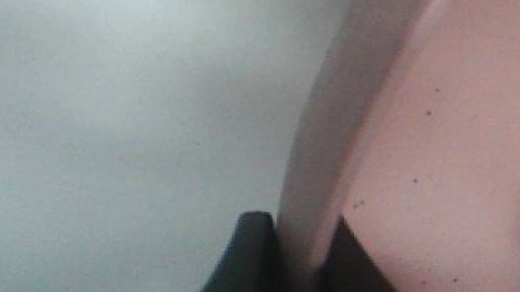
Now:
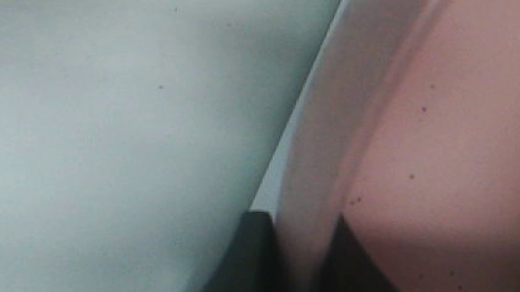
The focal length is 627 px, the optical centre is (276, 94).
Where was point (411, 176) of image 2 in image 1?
moved
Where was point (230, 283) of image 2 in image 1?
on the gripper
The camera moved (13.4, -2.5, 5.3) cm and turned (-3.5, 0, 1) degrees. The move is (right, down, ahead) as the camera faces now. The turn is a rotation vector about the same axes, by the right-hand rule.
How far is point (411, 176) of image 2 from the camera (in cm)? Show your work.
Same point in image 1: it moved, so can't triangulate
Depth ≈ 12.9 cm
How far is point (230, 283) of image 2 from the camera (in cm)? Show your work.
Same point in image 1: it moves with the camera, so can't triangulate
Depth ≈ 8.8 cm
